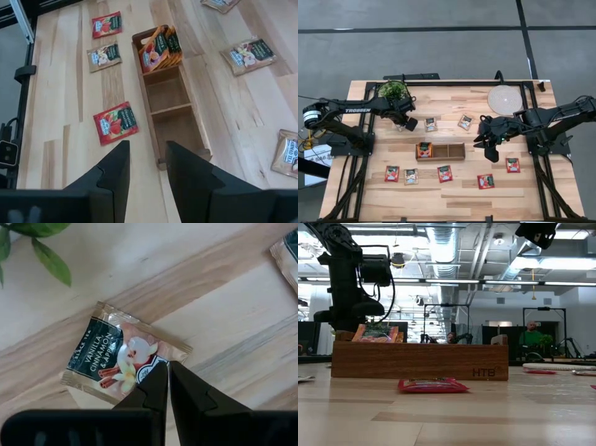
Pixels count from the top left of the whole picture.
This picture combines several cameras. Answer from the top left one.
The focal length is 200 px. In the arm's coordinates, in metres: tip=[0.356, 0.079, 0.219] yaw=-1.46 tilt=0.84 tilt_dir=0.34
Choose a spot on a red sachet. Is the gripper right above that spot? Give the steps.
Red sachet: pixel (115, 123)
Going straight down, the gripper lands at: (172, 187)
Offset right in the image ≈ -0.094 m
Offset up in the image ≈ 0.115 m
Image right, in the arm's axes = (cos(yaw), sin(yaw)) = (cos(-1.46), sin(-1.46)) = (0.111, -0.994)
Image up, in the arm's axes = (-sin(yaw), cos(yaw)) = (0.994, 0.111)
Move = offset right * image right + offset up * image up = -0.094 * (0.111, -0.994) + 0.115 * (0.994, 0.111) = (0.104, 0.106) m
Goal = tip + move = (0.356, 0.079) + (0.104, 0.106) = (0.460, 0.185) m
Distance to move = sqrt(0.104^2 + 0.106^2) = 0.148 m
Lined up (within 0.02 m)? 0.148 >= 0.02, so no
